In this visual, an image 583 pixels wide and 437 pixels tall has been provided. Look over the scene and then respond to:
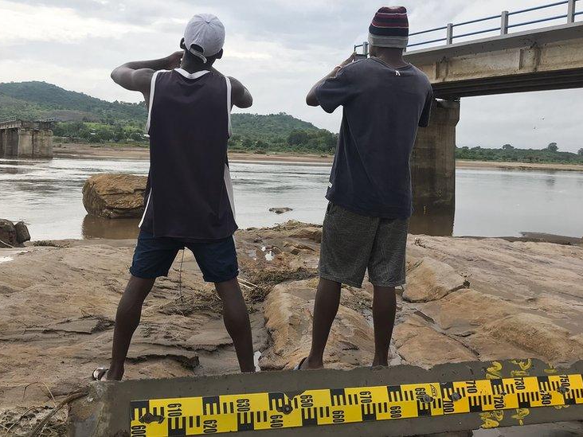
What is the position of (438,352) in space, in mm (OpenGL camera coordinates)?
(921, -839, -3282)

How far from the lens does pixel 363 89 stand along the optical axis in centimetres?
243

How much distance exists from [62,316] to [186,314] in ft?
3.05

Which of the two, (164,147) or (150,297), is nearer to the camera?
(164,147)

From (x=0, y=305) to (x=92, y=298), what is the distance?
74 cm

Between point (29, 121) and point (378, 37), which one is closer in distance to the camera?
point (378, 37)

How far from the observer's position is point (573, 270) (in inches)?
245

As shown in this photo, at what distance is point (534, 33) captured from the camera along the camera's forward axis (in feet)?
46.9

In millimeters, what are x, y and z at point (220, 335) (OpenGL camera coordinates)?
(-505, -829, -3704)

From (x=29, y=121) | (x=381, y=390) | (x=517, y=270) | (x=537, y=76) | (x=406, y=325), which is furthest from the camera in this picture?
(x=29, y=121)

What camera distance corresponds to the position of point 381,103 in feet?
7.95

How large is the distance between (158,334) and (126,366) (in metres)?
0.61

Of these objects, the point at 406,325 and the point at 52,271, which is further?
the point at 52,271

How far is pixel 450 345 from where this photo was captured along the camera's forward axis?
3417 millimetres

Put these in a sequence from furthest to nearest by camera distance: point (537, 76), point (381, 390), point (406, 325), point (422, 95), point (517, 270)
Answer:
1. point (537, 76)
2. point (517, 270)
3. point (406, 325)
4. point (422, 95)
5. point (381, 390)

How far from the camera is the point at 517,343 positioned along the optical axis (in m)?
3.44

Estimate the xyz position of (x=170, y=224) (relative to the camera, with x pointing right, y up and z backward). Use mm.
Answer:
(-530, -24, -2280)

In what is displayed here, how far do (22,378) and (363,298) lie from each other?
8.90 feet

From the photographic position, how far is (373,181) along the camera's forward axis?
2.43 m

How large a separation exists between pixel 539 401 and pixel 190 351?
1.98 meters

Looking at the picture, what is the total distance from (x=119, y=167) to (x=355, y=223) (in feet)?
110

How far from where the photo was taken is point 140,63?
258cm

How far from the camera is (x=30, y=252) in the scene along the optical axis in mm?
5815
